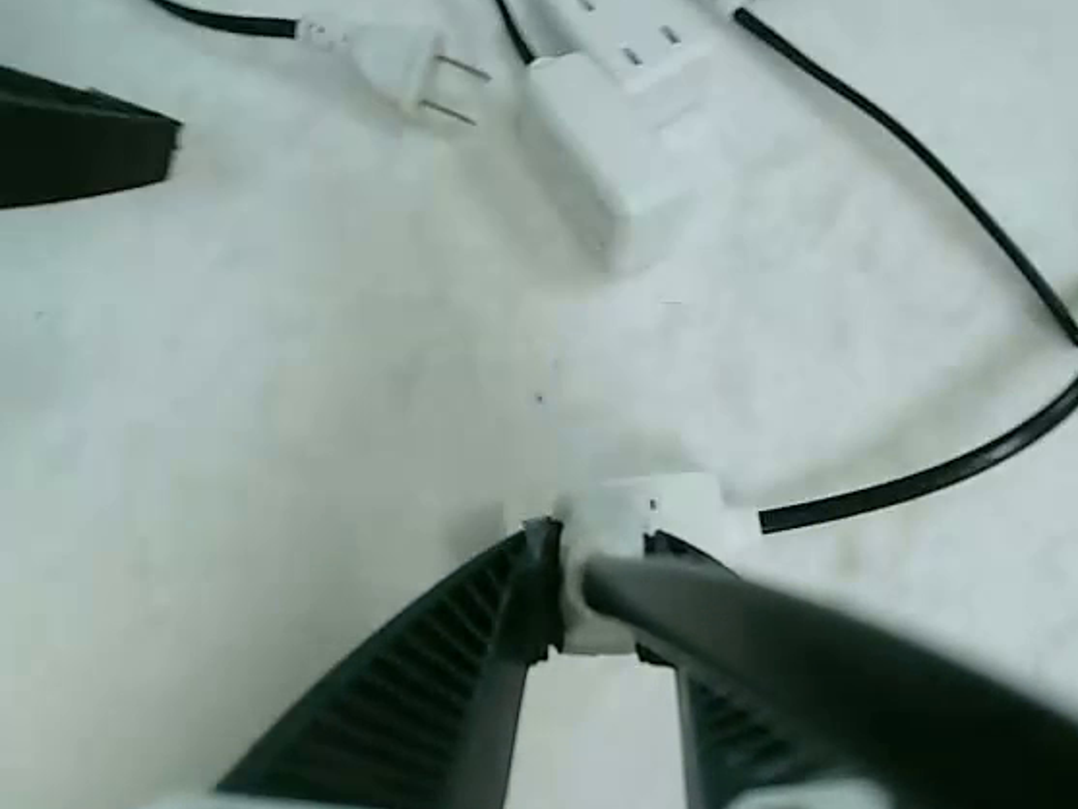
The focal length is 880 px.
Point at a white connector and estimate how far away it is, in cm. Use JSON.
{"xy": [608, 10], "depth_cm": 23.5}
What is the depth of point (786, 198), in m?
0.237
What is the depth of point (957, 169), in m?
0.234
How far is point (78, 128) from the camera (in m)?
0.193
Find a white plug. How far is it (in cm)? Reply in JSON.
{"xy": [397, 59], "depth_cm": 26.3}
